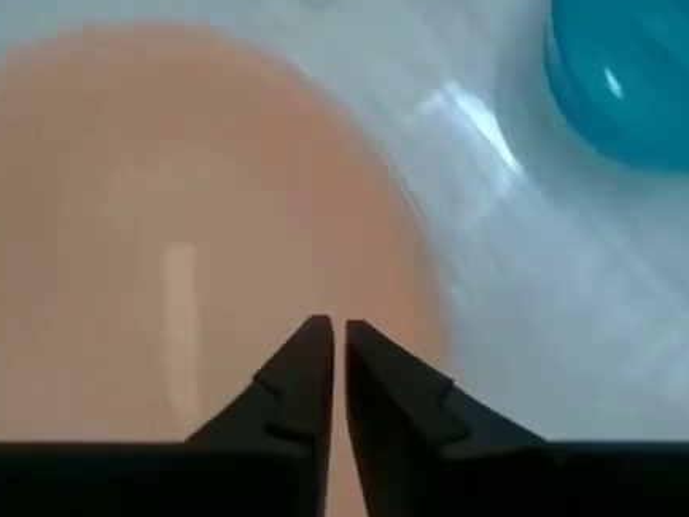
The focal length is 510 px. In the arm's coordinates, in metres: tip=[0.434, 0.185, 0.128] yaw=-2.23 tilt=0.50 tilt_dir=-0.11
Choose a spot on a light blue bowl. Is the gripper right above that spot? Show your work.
Light blue bowl: pixel (670, 42)
Where the gripper would land: (382, 311)
Offset right in the picture ≈ 0.103 m
Offset up in the picture ≈ 0.099 m
Picture right, in the arm's axes = (cos(yaw), sin(yaw)) = (cos(-2.23), sin(-2.23)) = (-0.612, -0.790)
Picture up, in the arm's axes = (-sin(yaw), cos(yaw)) = (0.790, -0.612)
Move = offset right * picture right + offset up * picture up = 0.103 * (-0.612, -0.790) + 0.099 * (0.790, -0.612) = (0.015, -0.142) m
Goal = tip + move = (0.434, 0.185) + (0.015, -0.142) = (0.449, 0.043) m
Length of the move = sqrt(0.015^2 + (-0.142)^2) = 0.143 m
Lined up (within 0.02 m)? 0.143 >= 0.02, so no
